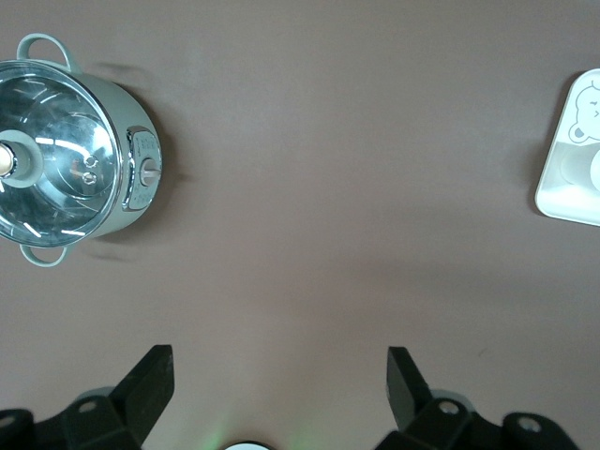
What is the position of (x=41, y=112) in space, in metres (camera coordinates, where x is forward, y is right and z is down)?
(0.515, -0.374, -0.166)

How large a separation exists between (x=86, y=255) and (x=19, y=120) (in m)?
0.242

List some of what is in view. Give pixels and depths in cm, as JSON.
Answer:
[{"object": "pot", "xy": [70, 151], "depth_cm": 52.5}, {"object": "tray", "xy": [562, 201], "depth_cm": 55.9}]

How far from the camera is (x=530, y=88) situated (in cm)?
54.0

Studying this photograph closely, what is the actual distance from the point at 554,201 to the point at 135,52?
696 millimetres

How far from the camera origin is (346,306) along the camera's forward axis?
2.061ft

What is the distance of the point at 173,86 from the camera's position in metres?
0.574

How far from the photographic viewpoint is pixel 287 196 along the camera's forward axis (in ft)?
1.960

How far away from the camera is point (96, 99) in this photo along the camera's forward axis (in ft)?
1.496

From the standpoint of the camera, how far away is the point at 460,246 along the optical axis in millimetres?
595

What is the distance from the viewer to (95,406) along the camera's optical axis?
0.343 feet

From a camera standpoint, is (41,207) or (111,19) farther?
(111,19)

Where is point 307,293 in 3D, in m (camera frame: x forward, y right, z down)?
(0.629, 0.009, 0.112)

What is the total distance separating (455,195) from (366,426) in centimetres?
44.9

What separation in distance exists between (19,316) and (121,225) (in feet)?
1.095

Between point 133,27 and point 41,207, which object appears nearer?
point 41,207

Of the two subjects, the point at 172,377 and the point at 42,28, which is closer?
the point at 172,377

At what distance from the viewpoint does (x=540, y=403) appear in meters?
0.639
